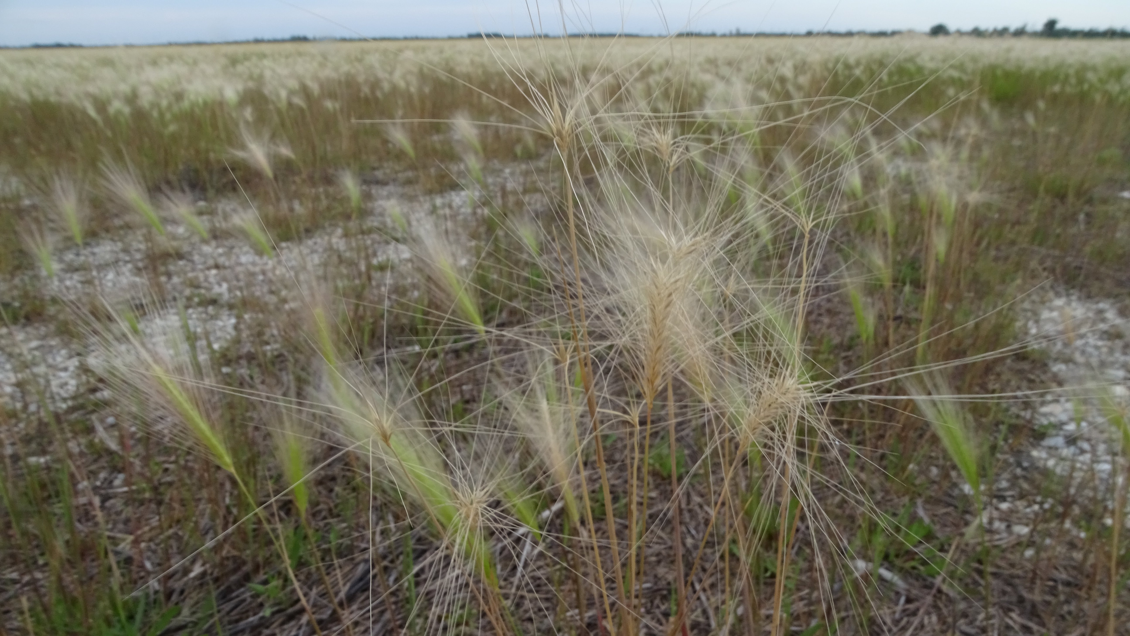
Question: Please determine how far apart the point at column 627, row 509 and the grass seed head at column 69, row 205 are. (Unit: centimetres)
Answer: 72.3

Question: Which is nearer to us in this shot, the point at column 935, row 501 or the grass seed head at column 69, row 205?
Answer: point at column 935, row 501

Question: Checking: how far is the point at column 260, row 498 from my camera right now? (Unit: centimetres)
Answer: 55.4

